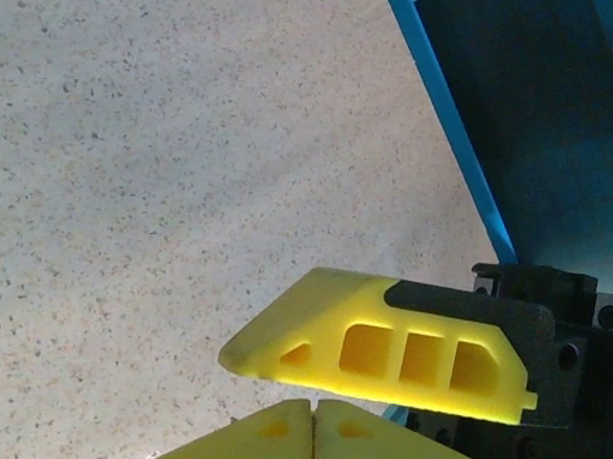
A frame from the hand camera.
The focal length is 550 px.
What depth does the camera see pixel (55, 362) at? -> 29.2 cm
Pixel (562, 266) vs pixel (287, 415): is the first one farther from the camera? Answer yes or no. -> Yes
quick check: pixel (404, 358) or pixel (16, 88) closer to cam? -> Pixel (404, 358)
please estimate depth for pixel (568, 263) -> 66.3 cm
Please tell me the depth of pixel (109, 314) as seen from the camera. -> 31.6 cm
